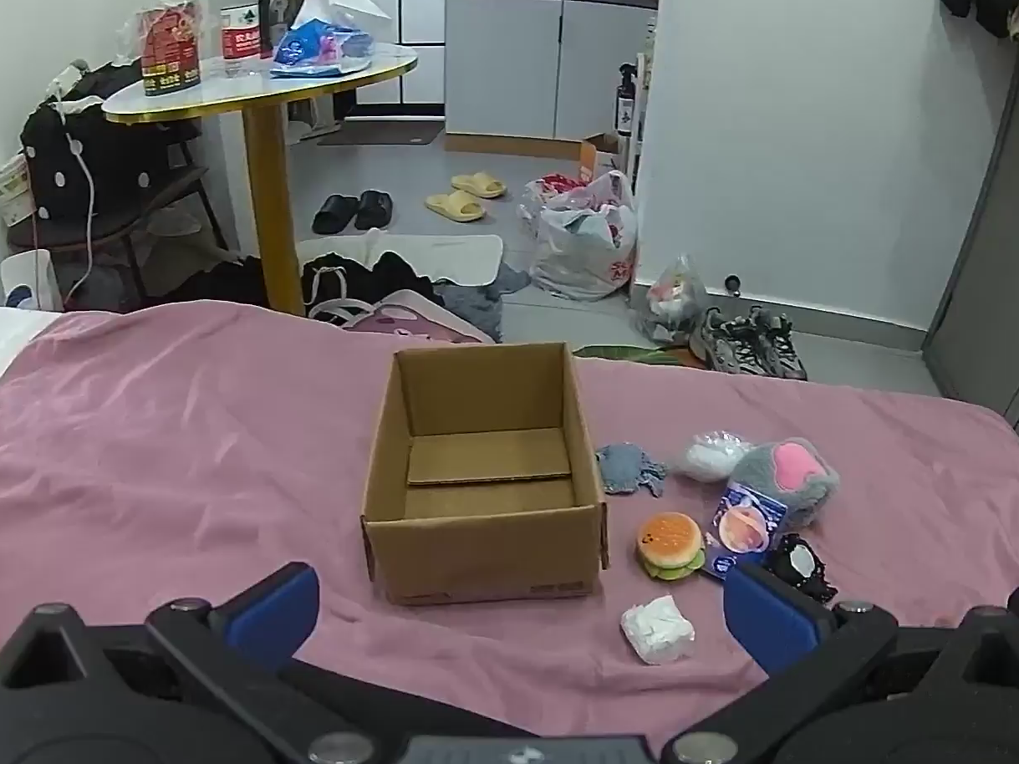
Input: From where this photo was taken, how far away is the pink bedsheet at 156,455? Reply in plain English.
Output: Measured from the camera, the pink bedsheet at 156,455 is 52.2 cm away.
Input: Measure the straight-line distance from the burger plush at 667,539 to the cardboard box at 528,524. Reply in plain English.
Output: A string stretched from the burger plush at 667,539 to the cardboard box at 528,524 would measure 13.3 cm.
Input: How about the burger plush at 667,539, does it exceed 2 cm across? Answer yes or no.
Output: yes
